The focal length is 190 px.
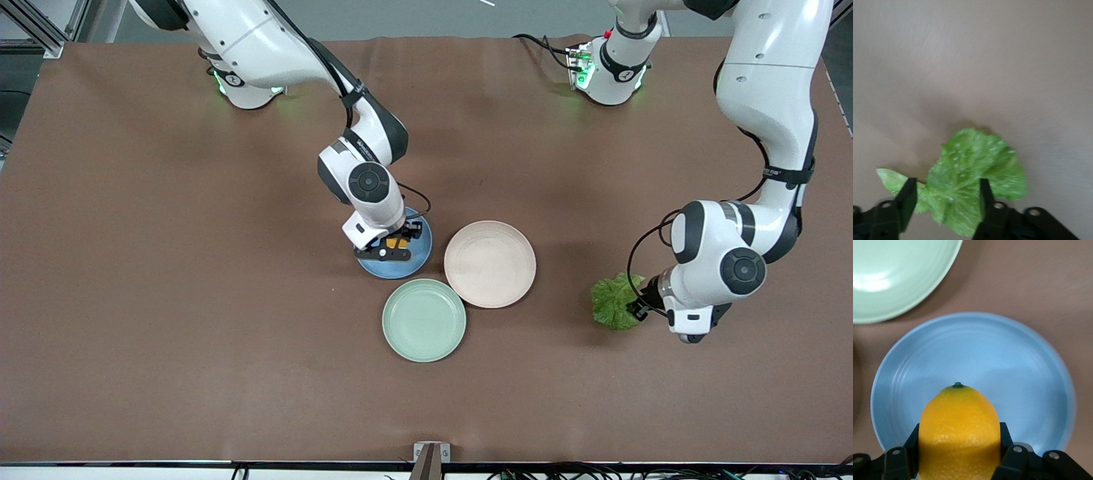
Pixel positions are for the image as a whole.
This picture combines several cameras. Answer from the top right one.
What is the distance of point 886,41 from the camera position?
0.643ft

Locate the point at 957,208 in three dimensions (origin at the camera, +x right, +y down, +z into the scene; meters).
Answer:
(-0.018, 0.103, 0.223)

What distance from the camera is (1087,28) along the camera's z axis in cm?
19.8

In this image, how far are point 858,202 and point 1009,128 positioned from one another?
207mm

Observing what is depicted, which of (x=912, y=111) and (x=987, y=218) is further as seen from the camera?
(x=912, y=111)

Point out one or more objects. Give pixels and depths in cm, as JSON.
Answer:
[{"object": "lettuce", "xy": [968, 175], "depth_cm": 21.4}]

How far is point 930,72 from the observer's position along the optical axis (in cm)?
20.3

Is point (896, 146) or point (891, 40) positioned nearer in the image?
point (891, 40)

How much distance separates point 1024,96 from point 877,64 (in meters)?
0.16

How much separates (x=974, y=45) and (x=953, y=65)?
0.03m

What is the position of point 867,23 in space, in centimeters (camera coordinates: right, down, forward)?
(-10.9, -10.0, 19.2)

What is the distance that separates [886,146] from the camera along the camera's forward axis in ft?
0.71

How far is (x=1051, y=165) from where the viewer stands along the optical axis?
225mm

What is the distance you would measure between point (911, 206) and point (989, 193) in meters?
0.06

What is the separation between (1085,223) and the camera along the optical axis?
24.0cm

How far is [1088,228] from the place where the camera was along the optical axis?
0.791ft

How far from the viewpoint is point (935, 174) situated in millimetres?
216

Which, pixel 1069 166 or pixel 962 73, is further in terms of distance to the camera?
pixel 1069 166
